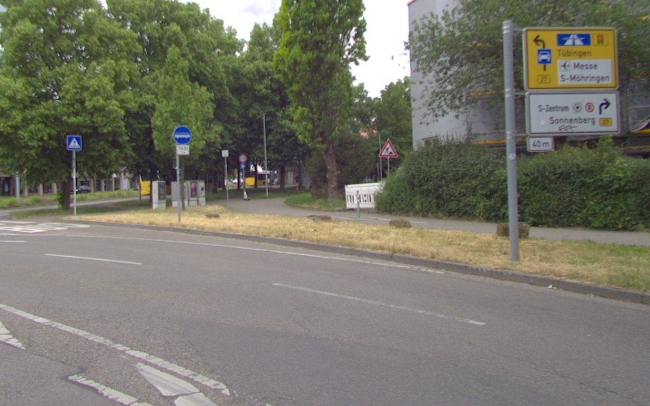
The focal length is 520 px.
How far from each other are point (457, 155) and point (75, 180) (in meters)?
20.2

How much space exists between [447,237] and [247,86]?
29.9m

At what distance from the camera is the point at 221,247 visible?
11.7m

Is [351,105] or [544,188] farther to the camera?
[351,105]

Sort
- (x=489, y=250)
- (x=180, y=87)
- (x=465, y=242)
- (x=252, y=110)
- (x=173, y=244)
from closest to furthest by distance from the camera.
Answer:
(x=489, y=250) → (x=465, y=242) → (x=173, y=244) → (x=180, y=87) → (x=252, y=110)

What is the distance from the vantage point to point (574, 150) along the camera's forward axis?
15517mm

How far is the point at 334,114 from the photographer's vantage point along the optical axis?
2531 centimetres

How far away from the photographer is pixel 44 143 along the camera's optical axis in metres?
24.3

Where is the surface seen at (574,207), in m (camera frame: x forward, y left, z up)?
(15.25, -6.66, -0.10)

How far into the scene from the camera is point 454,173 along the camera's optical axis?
17798 millimetres

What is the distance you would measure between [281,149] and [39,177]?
17683 millimetres

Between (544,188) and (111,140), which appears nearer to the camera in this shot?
(544,188)

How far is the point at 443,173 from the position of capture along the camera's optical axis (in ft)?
59.5

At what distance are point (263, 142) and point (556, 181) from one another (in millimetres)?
27869

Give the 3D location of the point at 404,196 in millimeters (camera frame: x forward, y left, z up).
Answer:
(19883, -2844, 257)

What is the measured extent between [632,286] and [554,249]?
10.1 feet

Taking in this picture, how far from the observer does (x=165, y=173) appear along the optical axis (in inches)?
1356

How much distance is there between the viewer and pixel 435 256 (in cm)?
942

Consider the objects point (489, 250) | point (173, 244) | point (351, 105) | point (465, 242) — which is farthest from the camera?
point (351, 105)

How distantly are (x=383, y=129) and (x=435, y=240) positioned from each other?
181ft

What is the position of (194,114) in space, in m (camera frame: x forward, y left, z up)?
(23.68, 6.08, 4.00)

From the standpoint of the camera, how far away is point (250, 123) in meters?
41.7
